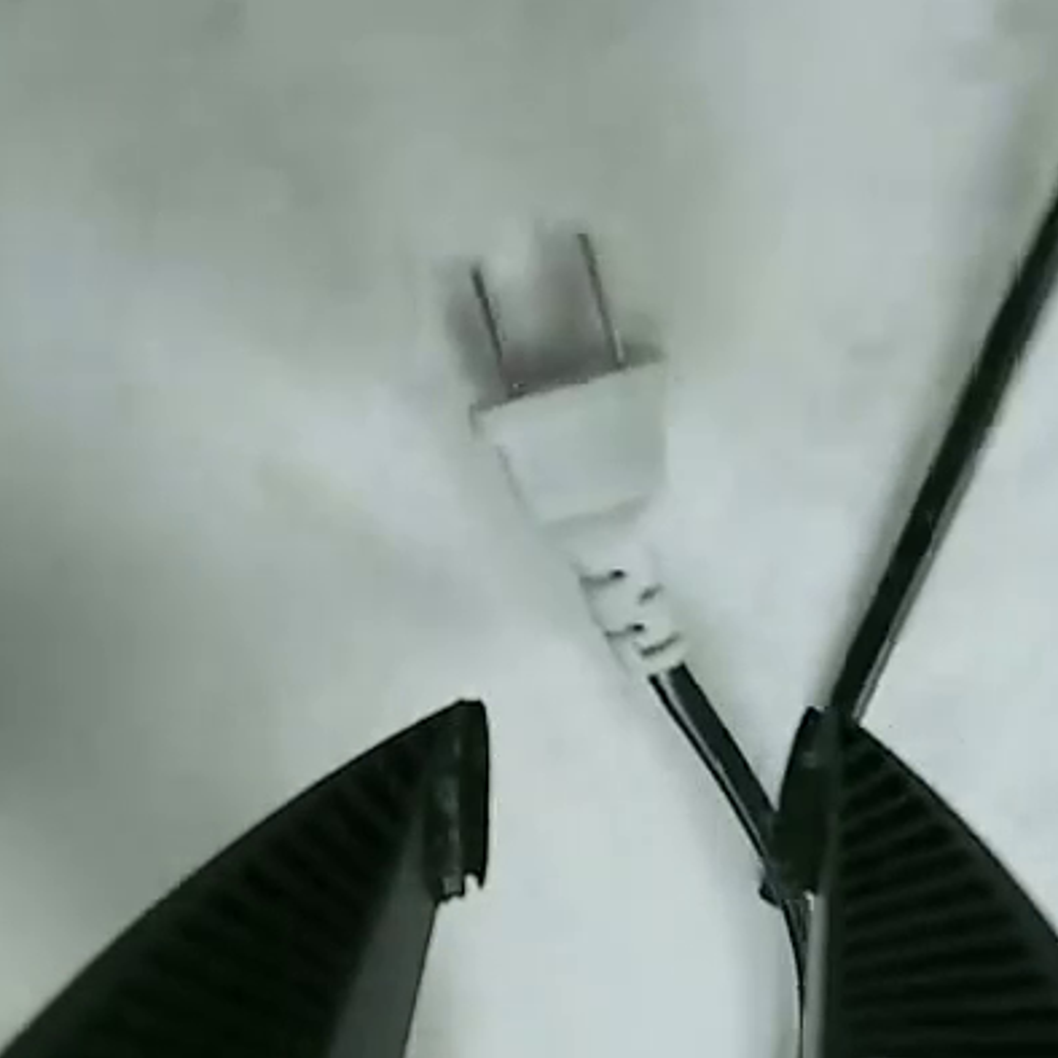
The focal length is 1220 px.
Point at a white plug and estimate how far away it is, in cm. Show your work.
Location: (578, 439)
Edges: (504, 464), (665, 451)
Size in pixels = sqrt((665 - 504)^2 + (464 - 451)^2) = 162 px
Real size: about 2.0 cm
Distance from the camera = focal length * real size / size in pixels = 1220 * 2.0 / 162 = 15.1 cm
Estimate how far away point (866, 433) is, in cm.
15.3
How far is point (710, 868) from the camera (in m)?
0.184
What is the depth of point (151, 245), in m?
0.144
